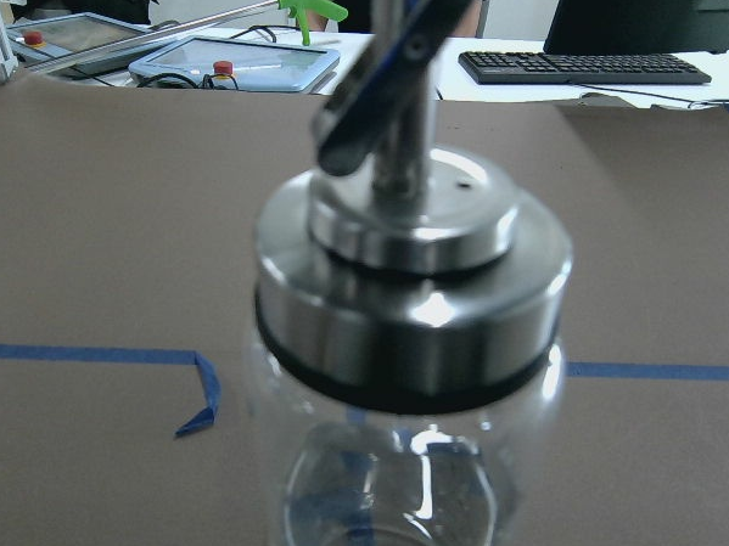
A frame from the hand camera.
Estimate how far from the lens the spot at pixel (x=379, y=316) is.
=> Its depth is about 0.086 m.
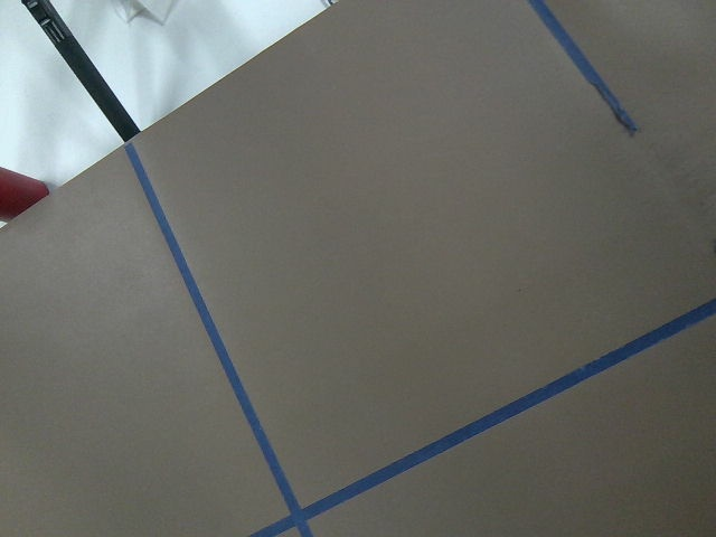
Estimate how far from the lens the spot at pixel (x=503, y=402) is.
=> Its depth is about 0.418 m.
